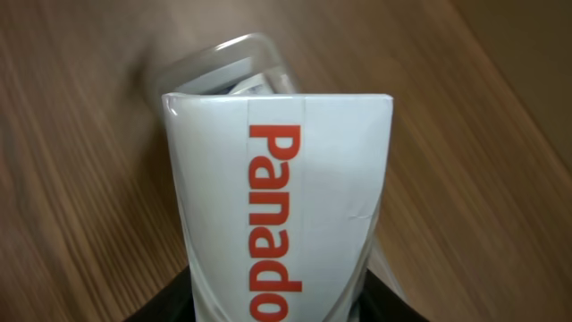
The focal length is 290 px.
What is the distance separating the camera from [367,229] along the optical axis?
0.218 ft

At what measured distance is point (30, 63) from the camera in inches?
14.23

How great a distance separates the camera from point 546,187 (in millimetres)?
419

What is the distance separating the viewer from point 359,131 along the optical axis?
0.06 meters

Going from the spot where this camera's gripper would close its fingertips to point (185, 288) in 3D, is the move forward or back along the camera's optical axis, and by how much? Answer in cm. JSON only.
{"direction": "back", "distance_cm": 2.7}

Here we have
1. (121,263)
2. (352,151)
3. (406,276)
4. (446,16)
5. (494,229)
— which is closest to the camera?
(352,151)

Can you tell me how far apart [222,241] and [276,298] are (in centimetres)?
1.8

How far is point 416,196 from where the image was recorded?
0.39 m

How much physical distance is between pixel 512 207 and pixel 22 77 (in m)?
0.67

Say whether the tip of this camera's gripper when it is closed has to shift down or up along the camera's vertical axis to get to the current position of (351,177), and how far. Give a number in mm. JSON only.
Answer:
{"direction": "up", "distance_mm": 31}

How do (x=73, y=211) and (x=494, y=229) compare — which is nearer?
(x=73, y=211)

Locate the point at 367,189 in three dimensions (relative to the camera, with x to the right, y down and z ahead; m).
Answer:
(0.019, 0.007, 0.066)

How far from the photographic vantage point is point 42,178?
34.2cm

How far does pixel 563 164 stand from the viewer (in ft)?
1.38

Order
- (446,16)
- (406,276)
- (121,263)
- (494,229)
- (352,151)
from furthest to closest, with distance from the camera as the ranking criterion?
(446,16)
(494,229)
(406,276)
(121,263)
(352,151)

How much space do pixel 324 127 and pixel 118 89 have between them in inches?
15.15

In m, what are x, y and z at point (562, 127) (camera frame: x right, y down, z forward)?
(0.385, -0.045, 0.396)

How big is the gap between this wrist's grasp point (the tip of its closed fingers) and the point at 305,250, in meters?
0.03

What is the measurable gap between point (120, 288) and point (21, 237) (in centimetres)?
12.6

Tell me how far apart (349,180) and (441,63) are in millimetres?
456

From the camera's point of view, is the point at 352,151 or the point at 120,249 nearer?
the point at 352,151

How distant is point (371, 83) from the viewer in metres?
0.41

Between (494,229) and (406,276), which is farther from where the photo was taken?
(494,229)

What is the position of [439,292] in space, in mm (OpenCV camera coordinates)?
(203, 172, 375)

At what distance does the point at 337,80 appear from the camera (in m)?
0.41

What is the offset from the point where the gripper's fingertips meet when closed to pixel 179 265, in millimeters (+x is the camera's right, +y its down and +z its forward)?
(-124, 91, 249)

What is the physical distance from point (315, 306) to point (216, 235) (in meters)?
0.03
